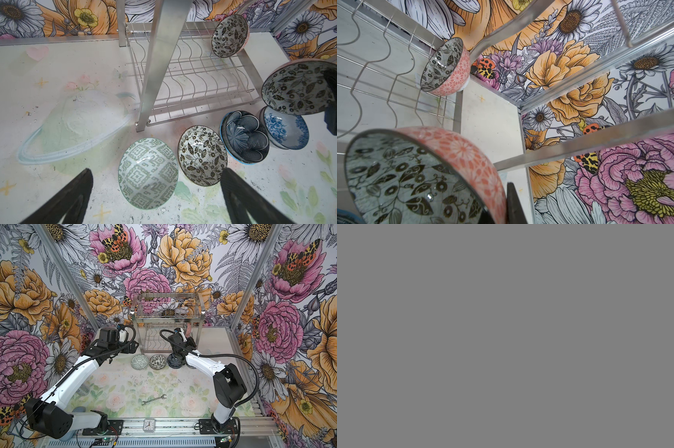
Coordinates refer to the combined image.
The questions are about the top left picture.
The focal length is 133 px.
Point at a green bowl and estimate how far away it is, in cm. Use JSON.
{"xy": [147, 172], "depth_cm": 30.5}
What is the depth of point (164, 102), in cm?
38.5
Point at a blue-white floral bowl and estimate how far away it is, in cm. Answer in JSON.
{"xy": [284, 130], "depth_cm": 37.8}
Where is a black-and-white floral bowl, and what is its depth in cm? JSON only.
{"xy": [202, 155], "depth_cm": 33.8}
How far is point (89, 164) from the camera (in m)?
0.295
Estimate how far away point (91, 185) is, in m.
0.093
